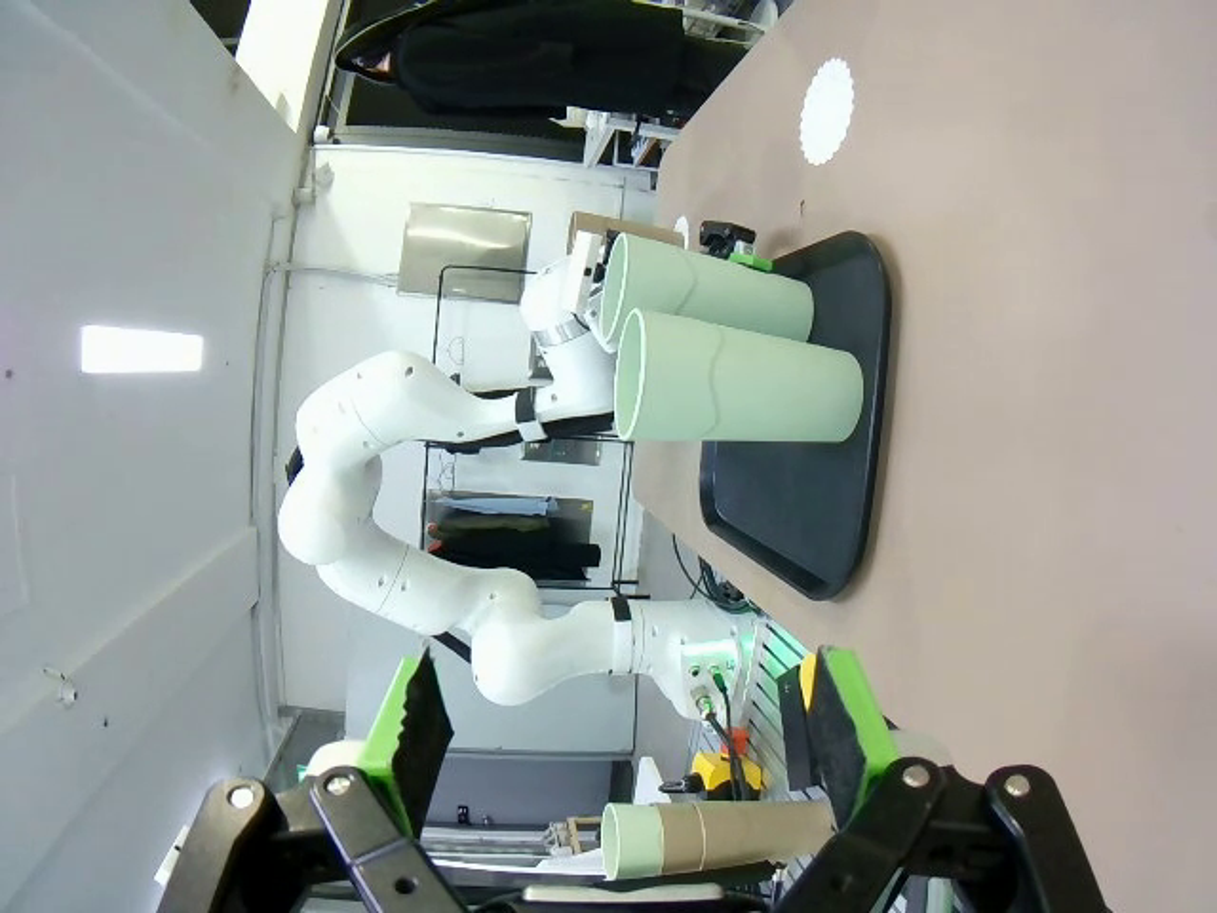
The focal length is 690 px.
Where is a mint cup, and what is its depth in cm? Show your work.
Pixel: (695, 381)
Endpoints: (738, 439), (739, 329)
Span in pixels = sqrt((739 - 738)^2 + (439 - 329)^2) = 110 px
Real span: about 7.2 cm
Depth = focal length * real span / span in pixels = 690 * 7.2 / 110 = 45.2 cm
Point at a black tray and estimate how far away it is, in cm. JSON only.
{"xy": [788, 503], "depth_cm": 55.9}
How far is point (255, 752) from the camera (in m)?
3.768
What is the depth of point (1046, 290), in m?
0.277
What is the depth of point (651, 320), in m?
0.416
